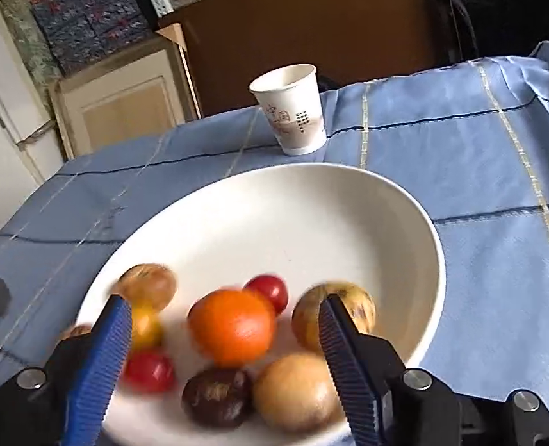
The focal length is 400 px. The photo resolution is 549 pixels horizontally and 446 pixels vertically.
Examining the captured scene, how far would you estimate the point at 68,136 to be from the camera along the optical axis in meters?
1.44

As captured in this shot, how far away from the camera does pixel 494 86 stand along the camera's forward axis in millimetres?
408

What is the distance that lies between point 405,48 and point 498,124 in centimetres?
85.0

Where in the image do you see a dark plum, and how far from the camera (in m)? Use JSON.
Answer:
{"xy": [216, 397], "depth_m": 0.194}

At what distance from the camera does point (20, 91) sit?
51.20 inches

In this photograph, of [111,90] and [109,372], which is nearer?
[109,372]

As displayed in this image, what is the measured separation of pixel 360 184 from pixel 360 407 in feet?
0.78

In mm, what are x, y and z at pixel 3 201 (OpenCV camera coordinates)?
(-1035, -72, 1259)

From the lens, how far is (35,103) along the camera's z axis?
1376mm

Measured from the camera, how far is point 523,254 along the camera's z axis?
23.4 cm

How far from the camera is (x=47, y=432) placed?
0.06m

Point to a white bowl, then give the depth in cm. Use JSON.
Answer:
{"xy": [289, 214], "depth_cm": 33.3}

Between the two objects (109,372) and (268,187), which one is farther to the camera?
(268,187)

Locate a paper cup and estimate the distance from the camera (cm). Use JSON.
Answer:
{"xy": [290, 118], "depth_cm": 40.1}

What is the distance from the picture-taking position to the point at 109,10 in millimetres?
1268

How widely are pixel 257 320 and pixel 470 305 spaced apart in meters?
0.13

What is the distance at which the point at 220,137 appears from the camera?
0.53 meters

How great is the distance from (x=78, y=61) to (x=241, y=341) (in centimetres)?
164.7

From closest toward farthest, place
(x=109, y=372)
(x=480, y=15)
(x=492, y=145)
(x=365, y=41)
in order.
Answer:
(x=109, y=372), (x=492, y=145), (x=480, y=15), (x=365, y=41)

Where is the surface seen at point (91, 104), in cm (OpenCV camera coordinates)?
(-69.9, -45.5, 135.5)
